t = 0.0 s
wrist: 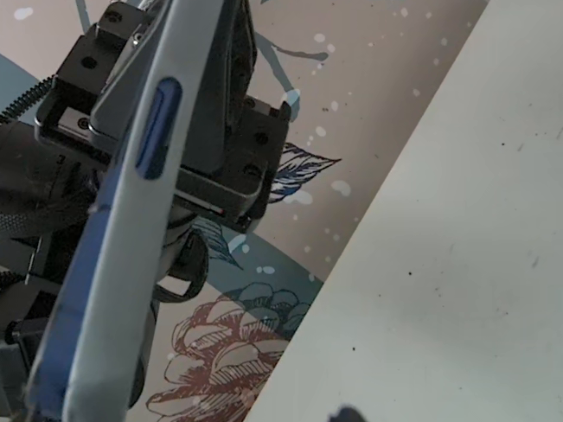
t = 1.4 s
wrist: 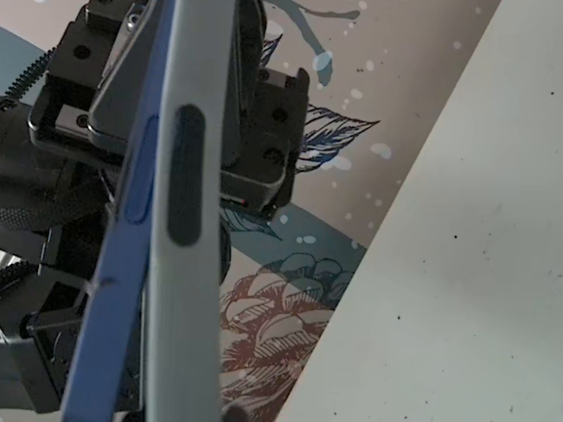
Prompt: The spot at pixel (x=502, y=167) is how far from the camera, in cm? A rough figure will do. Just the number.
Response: 57

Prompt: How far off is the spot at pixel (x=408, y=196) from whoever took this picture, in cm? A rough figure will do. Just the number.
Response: 70

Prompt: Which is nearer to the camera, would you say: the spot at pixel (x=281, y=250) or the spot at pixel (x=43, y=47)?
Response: spot at pixel (x=43, y=47)

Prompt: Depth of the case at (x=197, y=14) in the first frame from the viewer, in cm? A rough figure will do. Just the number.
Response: 12

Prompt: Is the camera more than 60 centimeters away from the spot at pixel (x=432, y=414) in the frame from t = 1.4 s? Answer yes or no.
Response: no

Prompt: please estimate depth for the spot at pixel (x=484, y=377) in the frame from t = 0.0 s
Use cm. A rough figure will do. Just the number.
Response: 48

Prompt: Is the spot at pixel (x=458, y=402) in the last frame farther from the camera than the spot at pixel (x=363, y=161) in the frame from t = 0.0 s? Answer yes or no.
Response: no

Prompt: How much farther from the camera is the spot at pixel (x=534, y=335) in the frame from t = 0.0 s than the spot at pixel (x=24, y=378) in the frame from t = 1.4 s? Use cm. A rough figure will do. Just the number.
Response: 15

